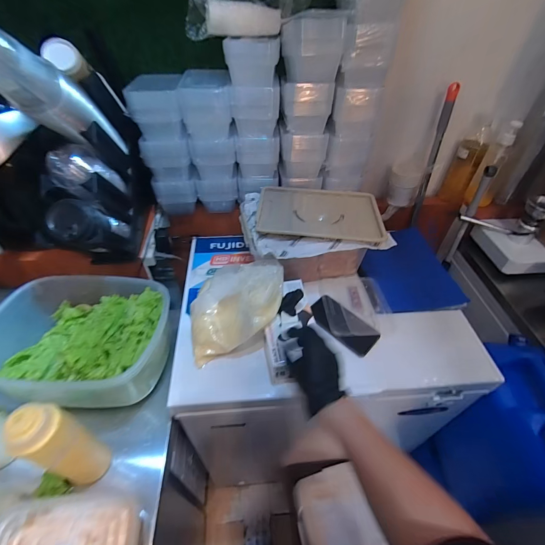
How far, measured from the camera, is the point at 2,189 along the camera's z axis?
2.302 ft

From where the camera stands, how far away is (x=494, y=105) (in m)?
0.844

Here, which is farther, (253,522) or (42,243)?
(253,522)

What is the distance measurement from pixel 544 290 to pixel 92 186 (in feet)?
3.789

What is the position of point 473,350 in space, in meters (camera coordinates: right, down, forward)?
(0.470, 0.184, 0.705)

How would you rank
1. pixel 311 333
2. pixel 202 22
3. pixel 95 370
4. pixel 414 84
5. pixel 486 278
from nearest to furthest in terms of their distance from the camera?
pixel 311 333
pixel 95 370
pixel 202 22
pixel 414 84
pixel 486 278

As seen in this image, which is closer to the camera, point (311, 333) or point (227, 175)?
point (311, 333)

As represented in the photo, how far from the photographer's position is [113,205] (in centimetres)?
72.9

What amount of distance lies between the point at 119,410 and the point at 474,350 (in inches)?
31.30

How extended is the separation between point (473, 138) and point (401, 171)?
21.4 centimetres

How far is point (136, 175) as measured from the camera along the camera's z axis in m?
0.835

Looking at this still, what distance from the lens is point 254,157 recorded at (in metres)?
0.808

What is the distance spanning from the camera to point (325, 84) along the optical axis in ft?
2.333

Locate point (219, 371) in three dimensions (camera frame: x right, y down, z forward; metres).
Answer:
(-0.116, 0.215, 0.655)

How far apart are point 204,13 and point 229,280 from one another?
59.0cm

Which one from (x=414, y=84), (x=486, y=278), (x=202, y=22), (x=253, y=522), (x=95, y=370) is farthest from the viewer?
(x=253, y=522)

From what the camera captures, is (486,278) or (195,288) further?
(486,278)

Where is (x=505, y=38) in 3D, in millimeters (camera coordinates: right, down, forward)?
(597, -600, 771)

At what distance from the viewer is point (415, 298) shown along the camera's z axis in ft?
2.752

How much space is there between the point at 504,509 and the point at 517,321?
50.2 cm

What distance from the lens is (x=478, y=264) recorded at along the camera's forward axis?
3.177 ft

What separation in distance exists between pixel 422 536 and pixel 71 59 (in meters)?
0.917

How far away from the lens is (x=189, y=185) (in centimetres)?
85.5
